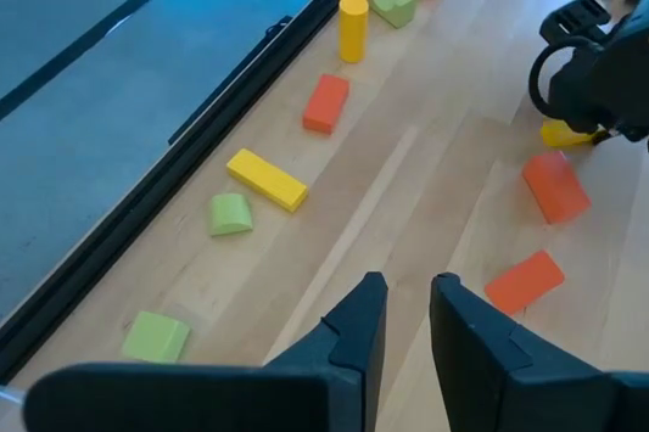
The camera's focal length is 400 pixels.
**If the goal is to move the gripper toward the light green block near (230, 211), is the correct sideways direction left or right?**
Left

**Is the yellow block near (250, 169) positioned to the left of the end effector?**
Yes

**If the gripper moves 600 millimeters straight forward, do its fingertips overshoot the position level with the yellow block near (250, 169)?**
Yes

